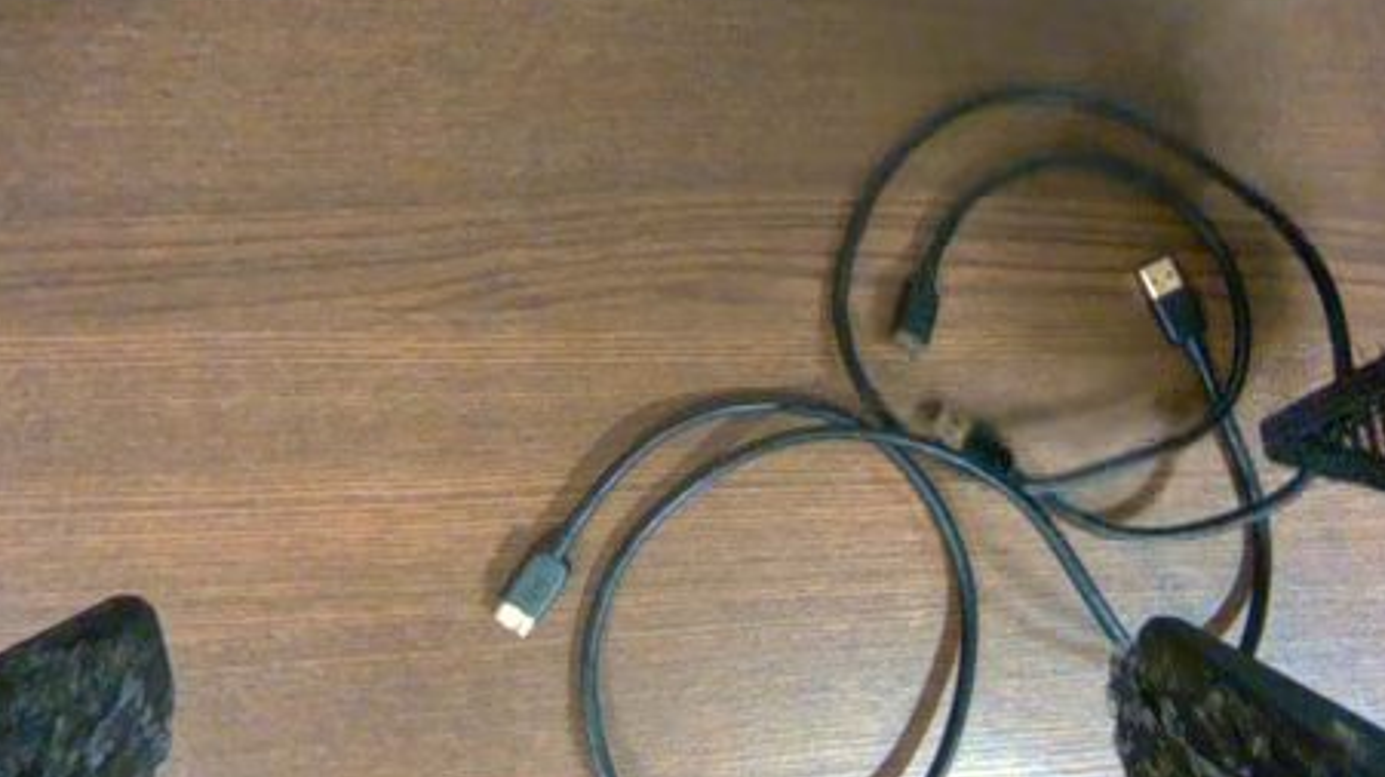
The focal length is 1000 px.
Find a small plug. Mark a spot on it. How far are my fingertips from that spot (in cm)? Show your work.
Where the fingertips would meet: at (655, 662), depth: about 9.5 cm
Small plug: at (535, 581), depth: about 31.5 cm
Forward = object depth - fingertip depth = 31.5 - 9.5 = 22.0 cm
Right of the fingertips: about -4.0 cm
Down from the fingertips: about 5.2 cm
Straight-line distance = sqrt(forward^2 + right^2 + down^2) = sqrt(22.0^2 + (-4.0)^2 + 5.2^2) = 23.0 cm
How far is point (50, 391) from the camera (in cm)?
30.8
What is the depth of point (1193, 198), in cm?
39.8
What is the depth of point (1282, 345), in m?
0.393
